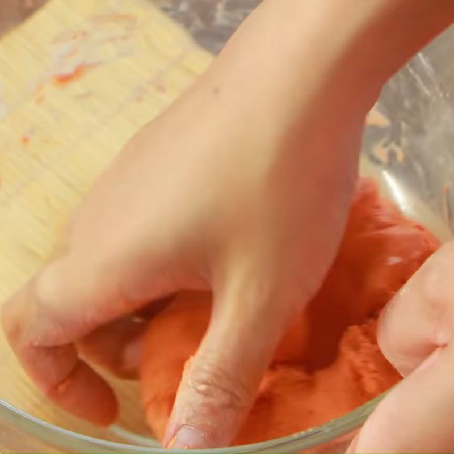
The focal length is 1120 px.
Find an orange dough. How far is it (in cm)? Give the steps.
Pixel: (313, 340)
Edge pixels: (152, 428), (438, 244)
Span in the image = sqrt((438 - 152)^2 + (428 - 244)^2) = 340 px
Real span ≈ 14.0 cm
Depth = focal length * real span / span in the image = 1120 * 14.0 / 340 = 46.1 cm
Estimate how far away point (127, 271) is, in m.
0.45
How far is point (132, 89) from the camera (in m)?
0.57
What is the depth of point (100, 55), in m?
0.57
